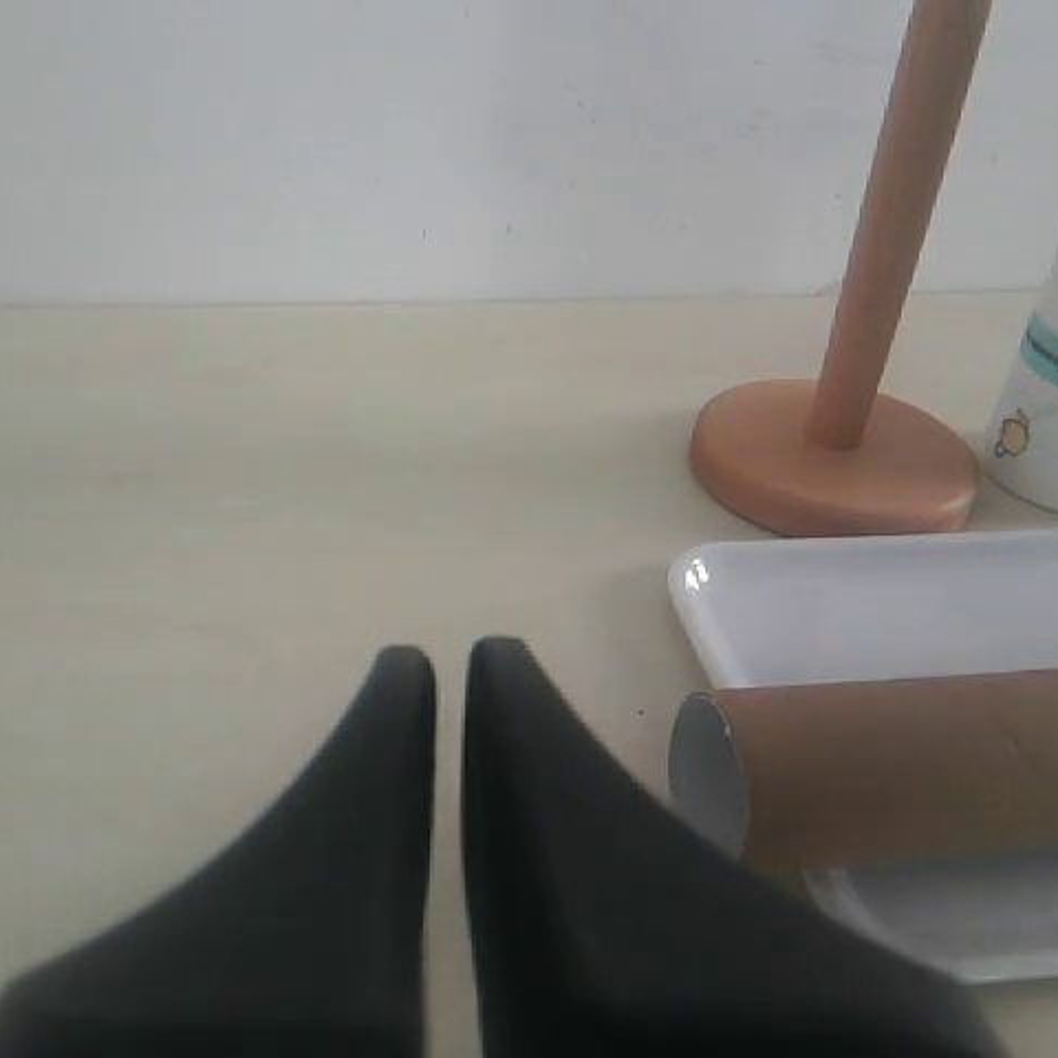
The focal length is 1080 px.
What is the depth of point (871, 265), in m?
0.46
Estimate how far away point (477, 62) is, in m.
0.61
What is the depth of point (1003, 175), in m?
0.68
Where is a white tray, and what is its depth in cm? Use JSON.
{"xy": [878, 607], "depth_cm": 43.7}
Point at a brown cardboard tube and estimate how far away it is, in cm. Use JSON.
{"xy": [1010, 761], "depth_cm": 30.0}
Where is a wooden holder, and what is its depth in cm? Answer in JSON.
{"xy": [799, 457], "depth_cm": 49.8}
